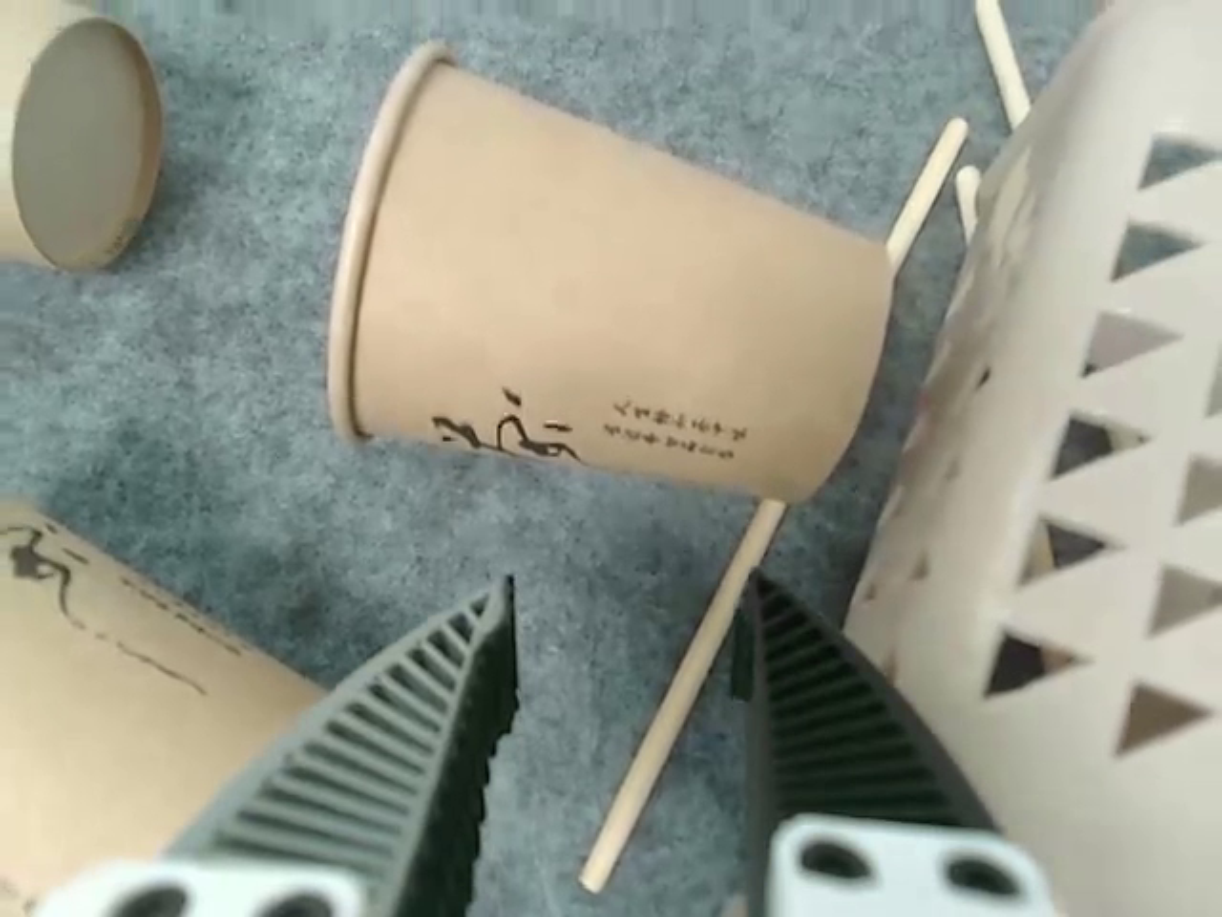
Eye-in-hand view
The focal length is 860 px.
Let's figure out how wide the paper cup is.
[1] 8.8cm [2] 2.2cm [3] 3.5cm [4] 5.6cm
4
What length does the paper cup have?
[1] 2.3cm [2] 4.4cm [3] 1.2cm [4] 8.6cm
4
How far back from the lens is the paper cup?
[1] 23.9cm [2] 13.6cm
2
